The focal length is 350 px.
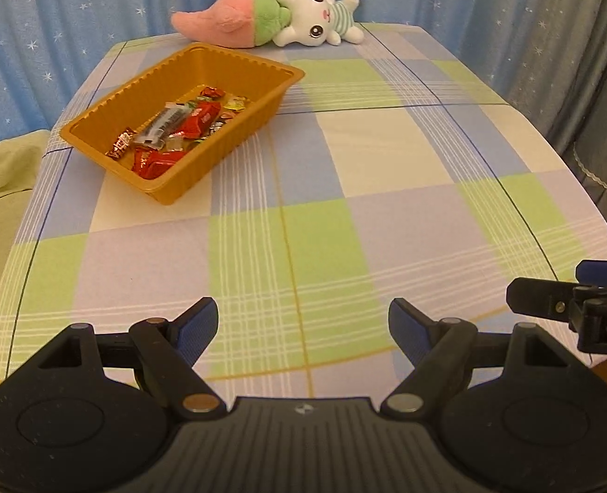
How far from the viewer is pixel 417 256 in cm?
33.6

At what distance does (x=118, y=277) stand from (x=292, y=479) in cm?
31.9

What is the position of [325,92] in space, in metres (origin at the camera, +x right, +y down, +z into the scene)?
(0.035, -0.239, 0.506)

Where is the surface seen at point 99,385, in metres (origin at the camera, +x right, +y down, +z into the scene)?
(-0.043, 0.031, 0.061)

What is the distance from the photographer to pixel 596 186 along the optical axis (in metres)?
1.02

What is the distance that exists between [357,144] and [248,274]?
23.1 cm

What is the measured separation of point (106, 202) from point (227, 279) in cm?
19.0

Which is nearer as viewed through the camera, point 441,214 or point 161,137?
point 441,214

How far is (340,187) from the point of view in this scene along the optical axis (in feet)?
1.27

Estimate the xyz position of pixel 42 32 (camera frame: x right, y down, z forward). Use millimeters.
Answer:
(-694, -544, 587)

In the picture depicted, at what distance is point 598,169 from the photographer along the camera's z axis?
3.214 feet

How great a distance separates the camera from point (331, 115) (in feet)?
1.54

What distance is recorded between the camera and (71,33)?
0.64 metres

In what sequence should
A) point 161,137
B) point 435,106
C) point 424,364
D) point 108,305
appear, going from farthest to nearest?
1. point 435,106
2. point 161,137
3. point 108,305
4. point 424,364

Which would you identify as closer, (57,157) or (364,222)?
(364,222)

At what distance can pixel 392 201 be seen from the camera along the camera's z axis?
14.90 inches

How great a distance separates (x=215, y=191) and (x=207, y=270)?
10.3 centimetres

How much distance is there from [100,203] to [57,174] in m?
0.12

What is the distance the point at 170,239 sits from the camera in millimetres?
338

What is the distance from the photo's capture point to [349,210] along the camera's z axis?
36.9cm

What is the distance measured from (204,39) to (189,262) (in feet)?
1.67

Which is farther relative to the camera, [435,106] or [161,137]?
[435,106]

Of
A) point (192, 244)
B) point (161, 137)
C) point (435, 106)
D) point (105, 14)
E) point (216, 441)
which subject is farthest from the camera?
point (105, 14)
